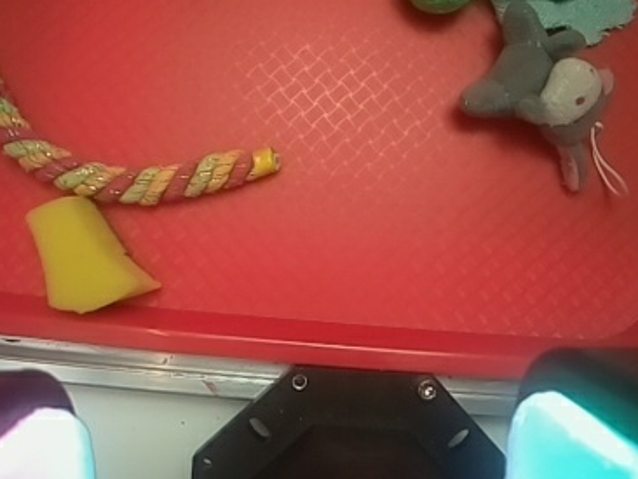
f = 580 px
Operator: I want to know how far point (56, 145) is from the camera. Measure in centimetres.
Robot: 28.1 centimetres
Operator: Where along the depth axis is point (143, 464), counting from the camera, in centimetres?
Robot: 28.6 centimetres
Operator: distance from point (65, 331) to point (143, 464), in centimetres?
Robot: 7.7 centimetres
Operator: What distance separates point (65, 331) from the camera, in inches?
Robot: 10.6 inches
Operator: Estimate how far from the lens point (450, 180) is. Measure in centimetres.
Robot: 28.9 centimetres
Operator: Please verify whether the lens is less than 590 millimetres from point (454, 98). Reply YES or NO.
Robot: YES
